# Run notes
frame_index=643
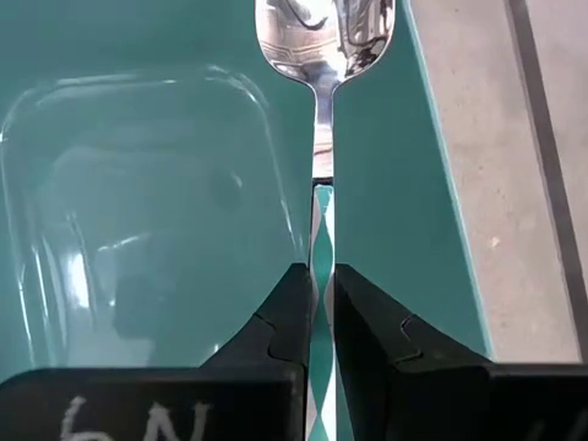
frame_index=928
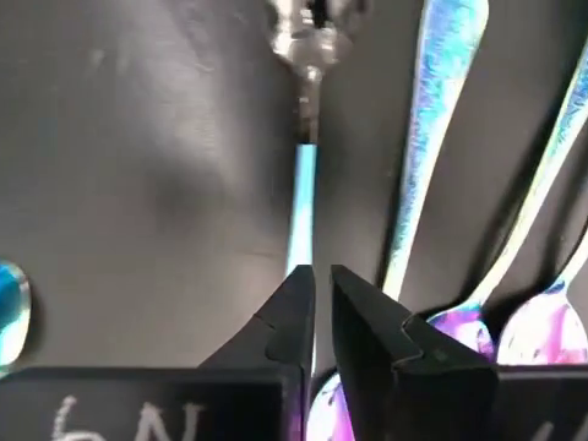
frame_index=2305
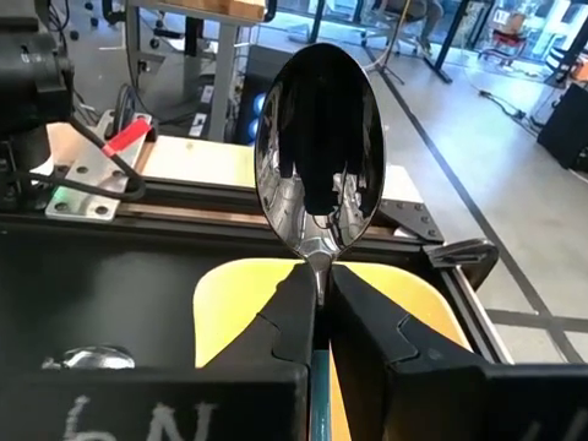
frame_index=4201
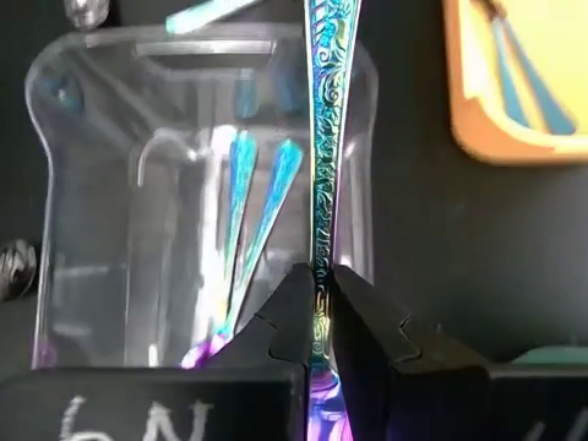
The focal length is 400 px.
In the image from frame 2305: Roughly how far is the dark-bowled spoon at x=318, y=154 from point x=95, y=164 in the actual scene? 315 mm
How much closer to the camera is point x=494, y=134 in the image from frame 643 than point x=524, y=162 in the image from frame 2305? 1489 mm
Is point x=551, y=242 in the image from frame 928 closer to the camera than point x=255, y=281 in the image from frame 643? yes
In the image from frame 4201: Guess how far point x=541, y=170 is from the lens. 282 mm
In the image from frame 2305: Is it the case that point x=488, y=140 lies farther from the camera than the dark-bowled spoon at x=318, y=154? yes
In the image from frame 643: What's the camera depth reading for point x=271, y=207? 238 mm
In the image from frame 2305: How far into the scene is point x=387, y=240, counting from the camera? 369 mm
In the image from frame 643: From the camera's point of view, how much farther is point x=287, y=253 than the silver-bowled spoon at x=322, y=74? 125 mm
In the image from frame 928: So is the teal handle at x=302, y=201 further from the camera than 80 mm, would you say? yes
